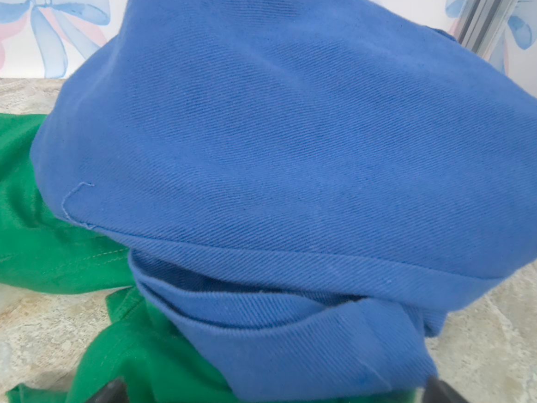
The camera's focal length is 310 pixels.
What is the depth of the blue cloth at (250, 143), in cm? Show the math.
Real span ≈ 20.2 cm
Edge pixels: (114, 38), (463, 306)
Span in pixels = √((463 - 114)² + (306 - 38)²) = 440 px
Distance = focal length · real span / span in pixels = 310 · 20.2 / 440 = 14.2 cm
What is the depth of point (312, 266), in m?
0.121
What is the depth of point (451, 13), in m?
0.386
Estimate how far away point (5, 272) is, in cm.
18.1
